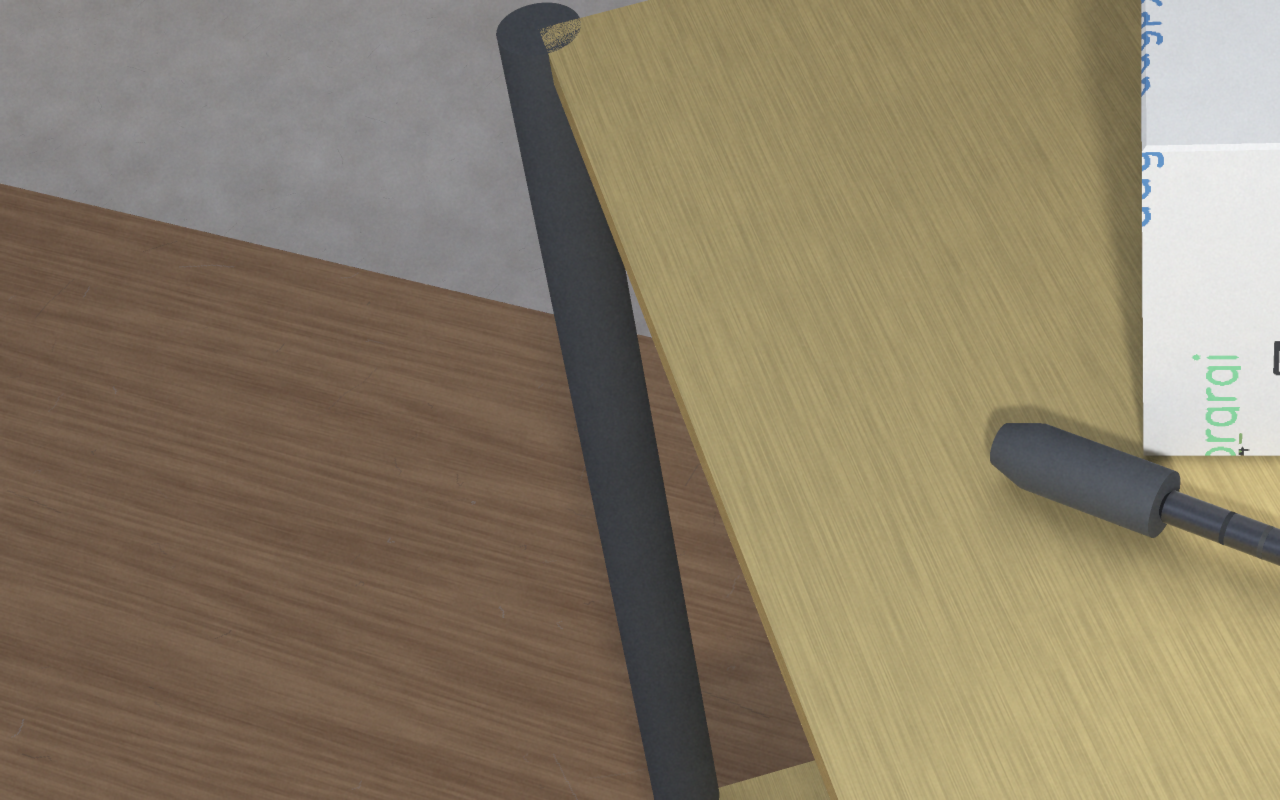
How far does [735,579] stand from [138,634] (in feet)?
0.95

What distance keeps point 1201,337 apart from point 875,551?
2.86 inches

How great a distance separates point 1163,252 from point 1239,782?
0.310 feet

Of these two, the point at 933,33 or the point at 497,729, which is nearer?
the point at 933,33

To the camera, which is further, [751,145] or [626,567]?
[626,567]

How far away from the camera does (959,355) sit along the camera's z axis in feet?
1.86

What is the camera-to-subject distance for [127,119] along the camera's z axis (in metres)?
2.83

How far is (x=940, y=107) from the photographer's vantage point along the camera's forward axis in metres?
0.62

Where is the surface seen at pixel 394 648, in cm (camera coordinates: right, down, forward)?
(-11.7, 11.8, 133.8)

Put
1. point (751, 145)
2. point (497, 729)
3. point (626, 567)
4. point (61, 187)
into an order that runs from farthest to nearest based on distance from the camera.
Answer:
point (61, 187) > point (497, 729) > point (626, 567) > point (751, 145)

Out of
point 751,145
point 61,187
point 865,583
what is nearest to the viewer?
point 865,583

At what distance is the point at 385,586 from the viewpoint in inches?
53.84

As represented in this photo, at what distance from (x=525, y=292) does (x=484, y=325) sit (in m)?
1.08

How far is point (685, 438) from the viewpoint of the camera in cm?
141.2

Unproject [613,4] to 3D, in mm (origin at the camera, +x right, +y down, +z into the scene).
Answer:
(-27, -401, 2858)

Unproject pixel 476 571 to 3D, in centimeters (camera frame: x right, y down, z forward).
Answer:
(-7.9, 8.3, 136.7)

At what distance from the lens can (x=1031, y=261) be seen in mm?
584

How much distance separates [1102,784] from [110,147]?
240.9 cm

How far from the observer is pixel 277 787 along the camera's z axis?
4.225ft

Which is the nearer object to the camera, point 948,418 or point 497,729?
point 948,418

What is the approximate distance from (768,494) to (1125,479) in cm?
7.0

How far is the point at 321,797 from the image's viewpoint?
1.28 m

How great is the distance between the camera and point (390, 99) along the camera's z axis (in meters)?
2.79
